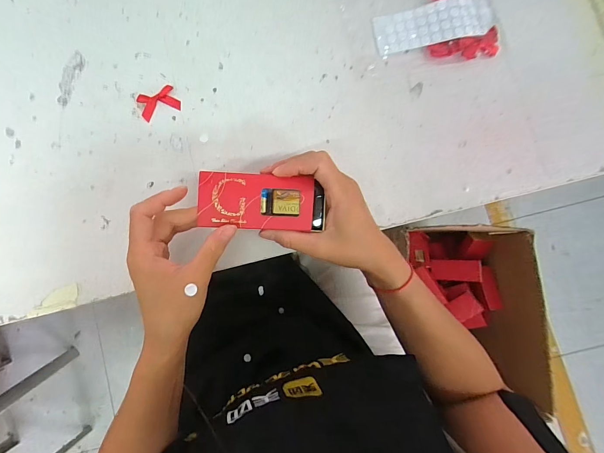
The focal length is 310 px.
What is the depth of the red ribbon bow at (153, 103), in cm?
35.7
